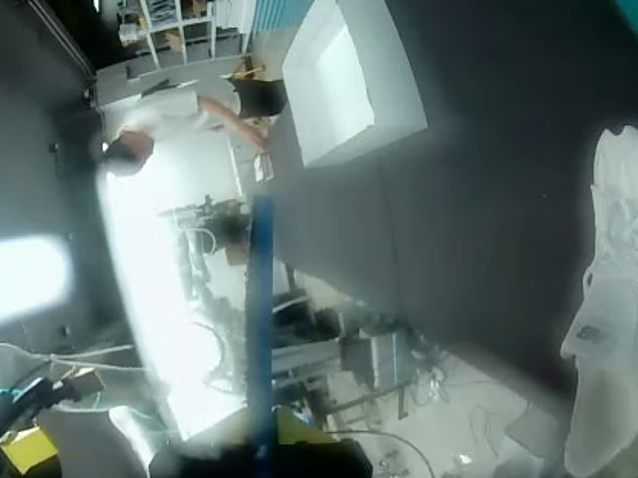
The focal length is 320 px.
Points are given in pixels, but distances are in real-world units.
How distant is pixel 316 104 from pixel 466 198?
1.526 feet

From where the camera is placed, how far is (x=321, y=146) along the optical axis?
0.70 meters

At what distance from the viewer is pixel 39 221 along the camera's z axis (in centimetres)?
279.0

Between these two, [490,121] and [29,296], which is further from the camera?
[29,296]

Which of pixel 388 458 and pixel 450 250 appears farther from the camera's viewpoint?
pixel 388 458

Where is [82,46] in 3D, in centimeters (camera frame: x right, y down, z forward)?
(-320.6, -307.5, 319.2)

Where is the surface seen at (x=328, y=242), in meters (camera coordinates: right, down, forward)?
(0.032, 0.012, 1.068)

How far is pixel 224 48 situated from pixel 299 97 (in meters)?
4.87

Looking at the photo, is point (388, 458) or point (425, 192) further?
point (388, 458)

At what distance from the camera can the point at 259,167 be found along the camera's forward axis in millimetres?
1686

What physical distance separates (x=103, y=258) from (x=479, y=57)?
4.92 metres

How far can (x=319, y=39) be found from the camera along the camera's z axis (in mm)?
613

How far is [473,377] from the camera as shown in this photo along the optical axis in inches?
58.10

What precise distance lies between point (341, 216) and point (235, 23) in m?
2.21

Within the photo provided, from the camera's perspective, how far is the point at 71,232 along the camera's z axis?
11.694ft

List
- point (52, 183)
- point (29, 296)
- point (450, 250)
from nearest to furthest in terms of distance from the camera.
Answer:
point (450, 250) → point (29, 296) → point (52, 183)

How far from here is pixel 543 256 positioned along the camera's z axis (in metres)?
0.32

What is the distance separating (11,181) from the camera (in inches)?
88.80

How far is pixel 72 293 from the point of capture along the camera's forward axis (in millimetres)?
3359

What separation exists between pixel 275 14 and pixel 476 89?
97.35 inches

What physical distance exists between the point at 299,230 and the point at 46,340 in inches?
132.63

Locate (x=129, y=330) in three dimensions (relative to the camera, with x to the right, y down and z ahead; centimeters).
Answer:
(-280.2, 129.9, 407.8)

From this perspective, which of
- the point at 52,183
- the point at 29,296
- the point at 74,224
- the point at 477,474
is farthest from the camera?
the point at 74,224
